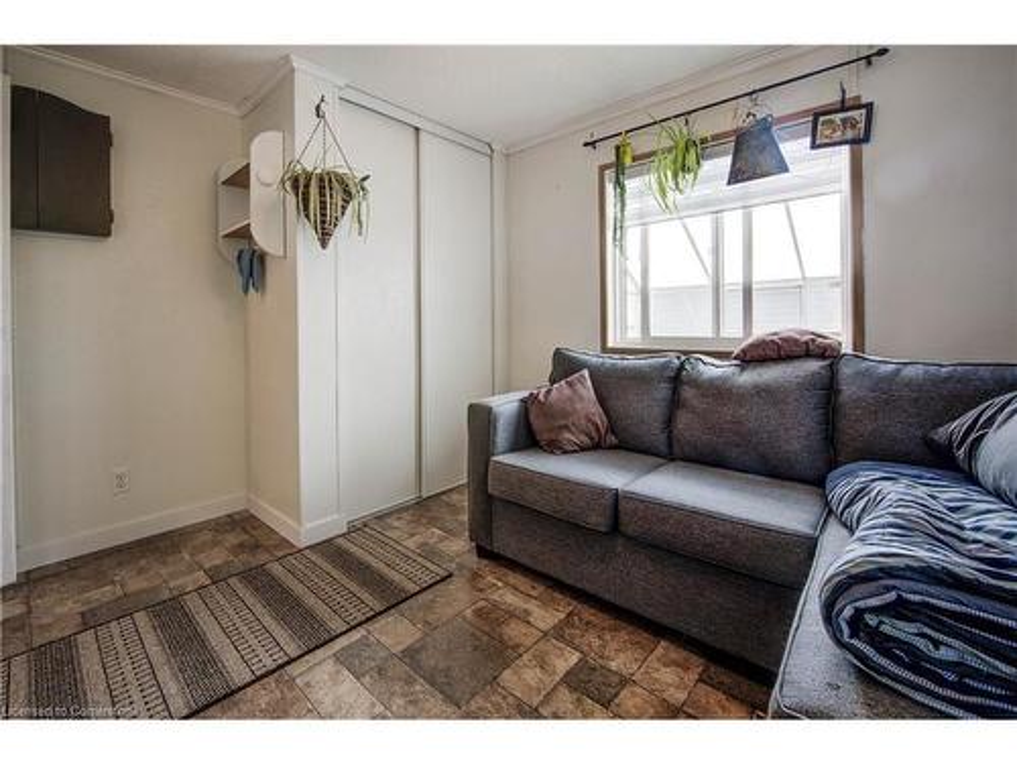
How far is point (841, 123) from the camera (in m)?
1.93
